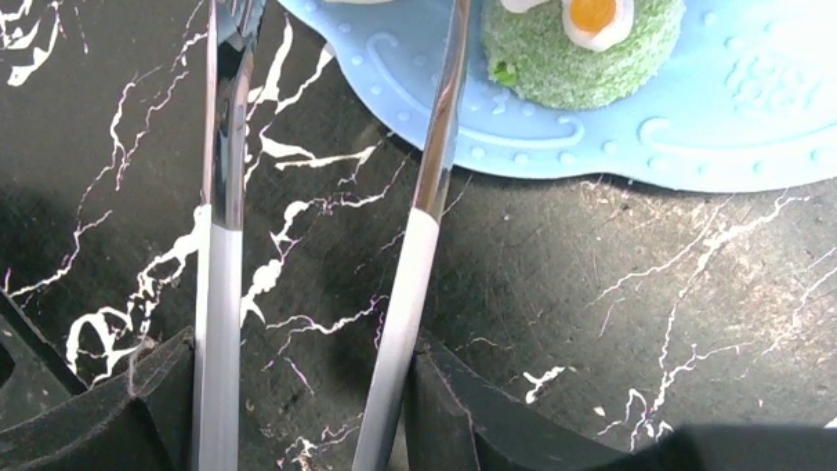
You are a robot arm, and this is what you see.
Reading the image from right to left, which do you come to first, the green cake located at column 582, row 10 or the bottom tier located at column 716, row 113? -> The bottom tier.
Would moving the bottom tier located at column 716, row 113 leftward in the camera view bring it horizontally closer to the green cake located at column 582, row 10? -> Yes.
A graduated filter darkens the photo progressively toward its bottom edge. Which of the green cake located at column 582, row 10 or the bottom tier located at column 716, row 113 gets darkened more? -> The bottom tier.
